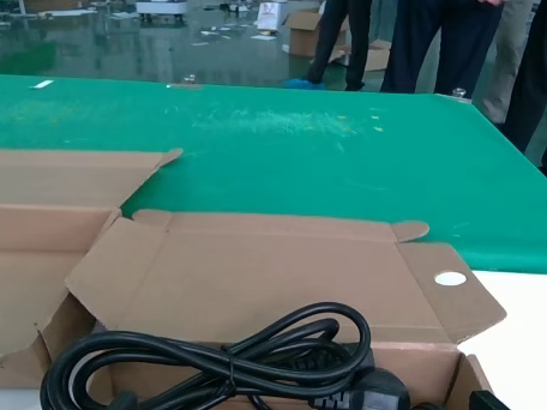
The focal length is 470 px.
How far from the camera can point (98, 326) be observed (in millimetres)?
383

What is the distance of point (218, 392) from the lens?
0.840 feet

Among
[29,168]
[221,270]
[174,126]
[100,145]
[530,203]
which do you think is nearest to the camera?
[221,270]

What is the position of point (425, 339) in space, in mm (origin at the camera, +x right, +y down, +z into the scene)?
(104, 92, 317)

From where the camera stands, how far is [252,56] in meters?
4.606

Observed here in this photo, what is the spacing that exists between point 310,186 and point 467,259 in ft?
0.696

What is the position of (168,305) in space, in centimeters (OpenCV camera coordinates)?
(-7.8, 7.5, 34.9)

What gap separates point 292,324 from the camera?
0.979ft

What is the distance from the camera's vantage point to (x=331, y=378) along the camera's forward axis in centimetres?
26.0

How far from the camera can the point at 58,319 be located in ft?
1.081

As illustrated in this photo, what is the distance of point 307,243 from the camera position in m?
0.449

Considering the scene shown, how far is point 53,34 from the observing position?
208.30 inches

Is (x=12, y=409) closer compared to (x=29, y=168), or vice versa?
(x=12, y=409)

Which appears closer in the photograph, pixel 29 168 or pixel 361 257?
pixel 361 257

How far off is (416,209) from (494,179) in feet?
0.512

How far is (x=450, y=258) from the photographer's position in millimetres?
423

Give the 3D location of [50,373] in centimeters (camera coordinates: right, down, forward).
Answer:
(-10.9, 8.3, 22.8)

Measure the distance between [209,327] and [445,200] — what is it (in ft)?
1.210

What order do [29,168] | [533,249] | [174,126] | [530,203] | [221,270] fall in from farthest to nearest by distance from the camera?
[174,126] → [29,168] → [530,203] → [533,249] → [221,270]

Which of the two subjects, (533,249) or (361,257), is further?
(533,249)

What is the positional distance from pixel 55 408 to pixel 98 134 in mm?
590

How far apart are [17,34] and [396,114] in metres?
5.568

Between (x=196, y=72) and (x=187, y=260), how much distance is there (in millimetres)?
3886
